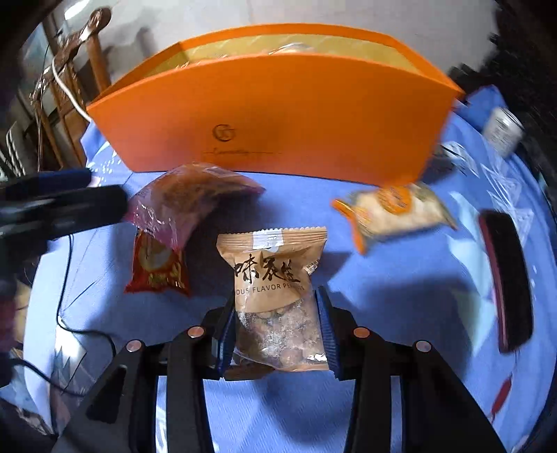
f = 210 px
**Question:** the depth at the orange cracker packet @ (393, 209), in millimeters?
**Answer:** 150 millimeters.

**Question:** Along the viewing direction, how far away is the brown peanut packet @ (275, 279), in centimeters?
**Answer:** 10.5 centimeters.

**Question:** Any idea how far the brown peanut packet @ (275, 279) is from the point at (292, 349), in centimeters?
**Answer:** 3.6 centimeters.

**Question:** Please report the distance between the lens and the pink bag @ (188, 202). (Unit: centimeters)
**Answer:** 13.7 centimeters.

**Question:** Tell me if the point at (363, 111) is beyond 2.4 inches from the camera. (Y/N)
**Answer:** Y.

